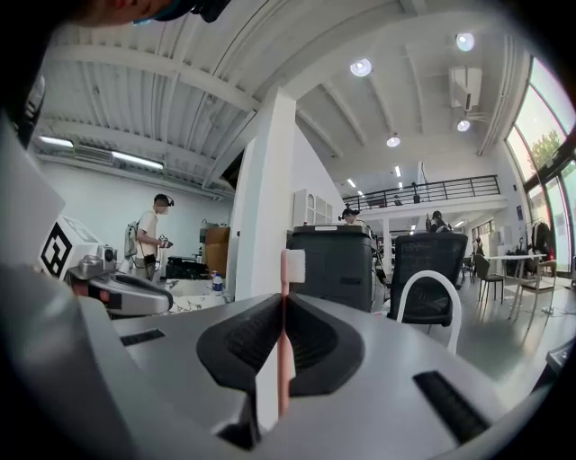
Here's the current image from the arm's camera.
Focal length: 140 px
Question: Has the point at (x=231, y=201) got more than 9 metres of space between it and the camera? Return a boolean.
Answer: False

Question: Using depth, how far is the point at (x=409, y=240) from the point at (x=184, y=268)? [m] No need to be exact.
Answer: 2.1

Question: Compute the depth of the point at (x=283, y=183) in camera coordinates. [m] No need to be exact.
Answer: 0.9

Question: I want the depth gap: how far behind the point at (x=184, y=268) is the point at (x=374, y=154)? [m] No need to be exact.
Answer: 3.6

Question: Straight-line distance, the point at (x=283, y=183) to the point at (x=171, y=172)? [m] No need to be exact.
Answer: 3.8

Question: Between the point at (x=350, y=248) and the point at (x=171, y=172), what's closest to the camera?
Answer: point at (x=350, y=248)

